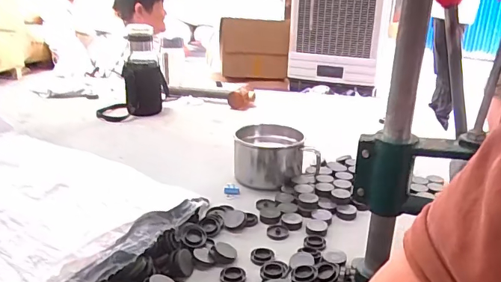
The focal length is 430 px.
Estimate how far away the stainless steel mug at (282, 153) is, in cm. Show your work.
Edge pixels: (233, 157), (321, 157)
Real size ~ 16.8 cm
Size in the image = 321 - 233 = 88 px
Depth = focal length * real size / size in the image = 430 * 16.8 / 88 = 82.1 cm
